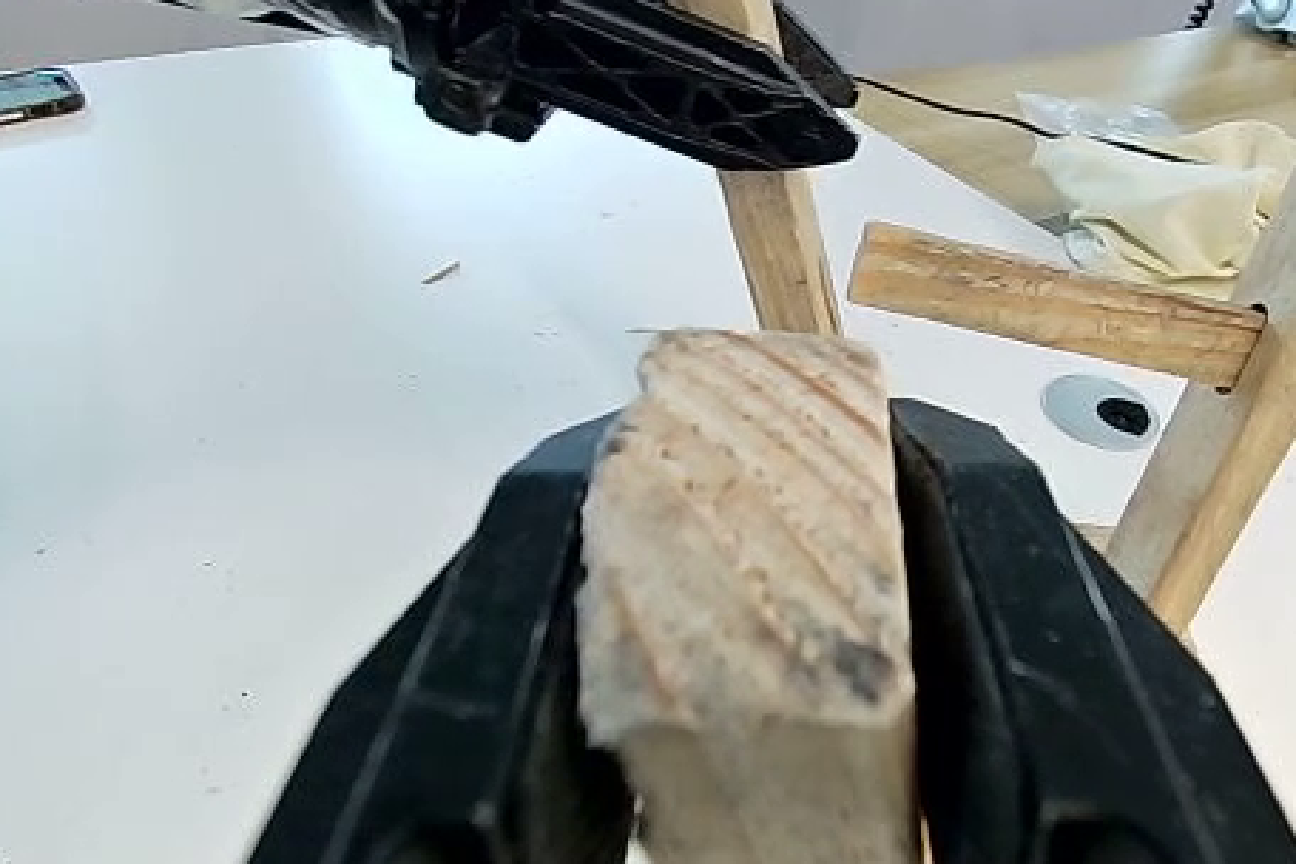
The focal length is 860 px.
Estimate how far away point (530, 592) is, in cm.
6.3
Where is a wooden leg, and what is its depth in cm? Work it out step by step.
Pixel: (748, 683)
Endpoints: (581, 702), (913, 686)
Size in the image = sqrt((913 - 581)^2 + (702 - 686)^2) = 332 px
Actual size ≈ 2.3 cm
Depth = focal length * actual size / size in the image = 860 * 2.3 / 332 = 6.0 cm
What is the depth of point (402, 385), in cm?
41.9
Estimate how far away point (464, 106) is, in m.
0.202
